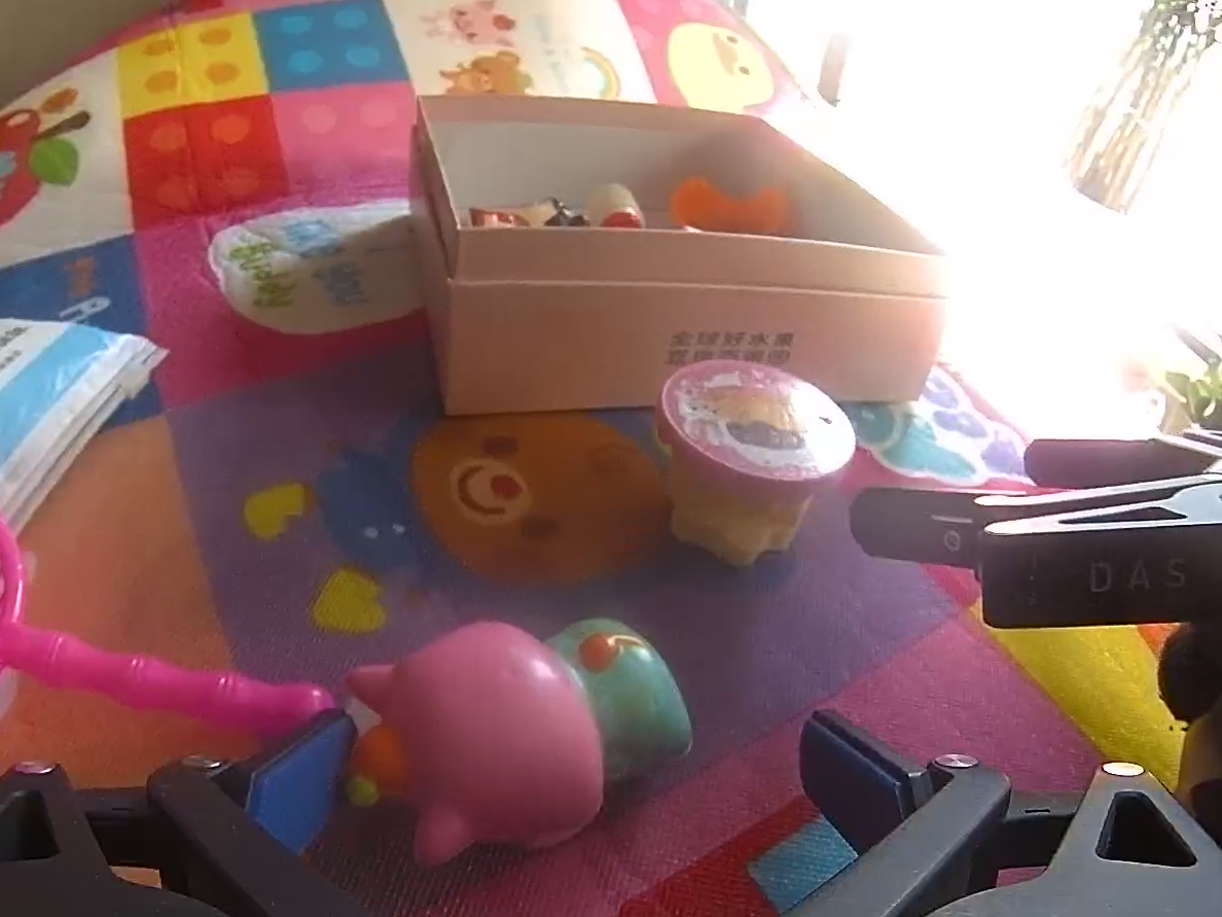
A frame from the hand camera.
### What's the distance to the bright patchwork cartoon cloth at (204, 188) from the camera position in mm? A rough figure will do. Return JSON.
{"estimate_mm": 384}

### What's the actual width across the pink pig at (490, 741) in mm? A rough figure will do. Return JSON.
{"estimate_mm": 42}

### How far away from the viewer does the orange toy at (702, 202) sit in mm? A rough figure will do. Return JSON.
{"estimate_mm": 384}

